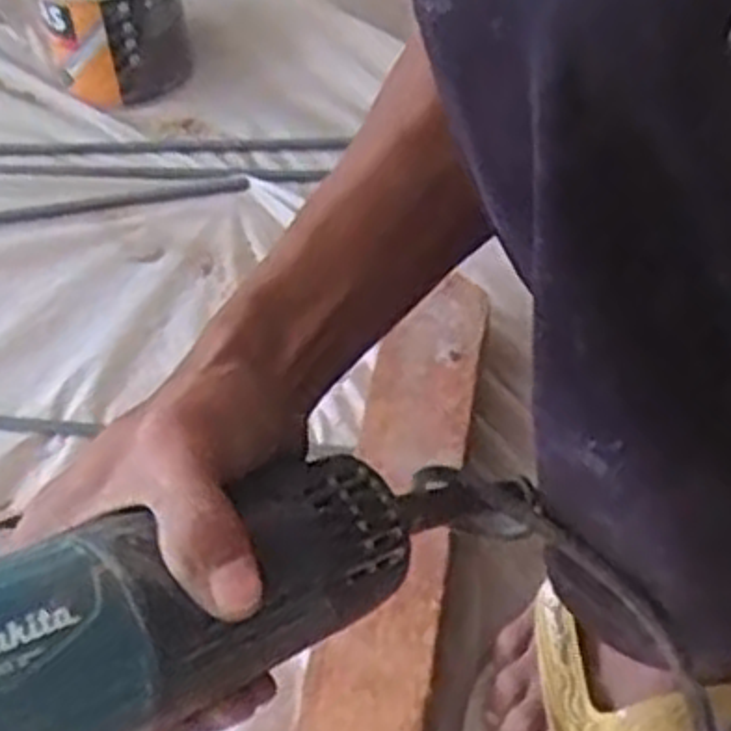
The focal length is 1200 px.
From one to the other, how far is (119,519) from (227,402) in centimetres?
4.8

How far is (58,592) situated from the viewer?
0.310 m

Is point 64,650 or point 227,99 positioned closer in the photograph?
point 64,650

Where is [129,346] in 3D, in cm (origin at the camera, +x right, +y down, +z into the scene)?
(-13.6, -1.1, 68.3)

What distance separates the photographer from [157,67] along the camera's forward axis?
838 mm

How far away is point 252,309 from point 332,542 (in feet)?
0.277

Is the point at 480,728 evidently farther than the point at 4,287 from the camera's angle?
No

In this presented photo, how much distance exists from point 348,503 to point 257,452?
32 millimetres

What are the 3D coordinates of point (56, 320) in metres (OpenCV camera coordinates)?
(-0.183, -0.026, 0.699)

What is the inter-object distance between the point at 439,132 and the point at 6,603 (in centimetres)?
23.0

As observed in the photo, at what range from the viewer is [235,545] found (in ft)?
1.055

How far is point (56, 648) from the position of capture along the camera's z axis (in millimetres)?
298

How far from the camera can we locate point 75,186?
787 millimetres

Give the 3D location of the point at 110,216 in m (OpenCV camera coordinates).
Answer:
(-0.165, -0.096, 0.767)

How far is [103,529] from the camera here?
33.8 centimetres

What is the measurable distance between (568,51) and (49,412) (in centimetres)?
48.6

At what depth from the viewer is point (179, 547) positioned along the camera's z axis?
12.58 inches

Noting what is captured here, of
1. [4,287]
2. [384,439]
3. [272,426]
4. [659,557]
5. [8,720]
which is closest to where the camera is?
[8,720]

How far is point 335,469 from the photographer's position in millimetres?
377

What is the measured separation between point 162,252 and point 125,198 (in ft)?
0.217

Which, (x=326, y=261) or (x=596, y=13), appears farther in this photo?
(x=326, y=261)

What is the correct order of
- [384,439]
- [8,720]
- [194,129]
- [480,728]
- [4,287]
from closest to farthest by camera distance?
[8,720]
[480,728]
[384,439]
[4,287]
[194,129]

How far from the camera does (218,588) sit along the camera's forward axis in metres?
0.319
